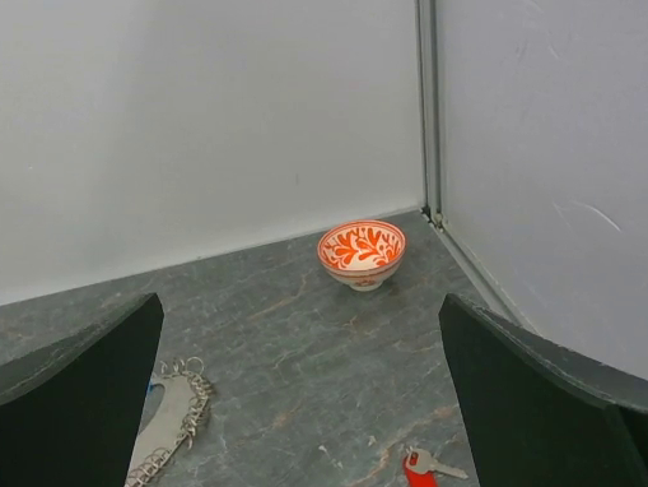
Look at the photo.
Does the camera see point (23, 43) from a shorter distance than the red key at (420, 479)?
(a) Yes (b) No
Answer: (b) No
Does the camera see point (598, 286) from a shorter distance than point (145, 223)?
(a) Yes (b) No
Answer: (a) Yes
Does the camera see point (545, 97) from a shorter distance than point (602, 379)?
(a) No (b) Yes
Answer: (a) No
Does the camera see point (590, 1) from a shorter distance than point (499, 332)?
(a) No (b) Yes
Answer: (a) No
Based on this photo, what's the distance between the red key at (420, 479) and point (545, 97)?
(a) 1774 millimetres (b) 371 millimetres (c) 811 millimetres
Answer: (b) 371 millimetres
Based on this photo, what's the distance between point (499, 332) and point (590, 1)?
(a) 62 millimetres (b) 115 millimetres (c) 393 millimetres (d) 213 millimetres
Answer: (c) 393 millimetres
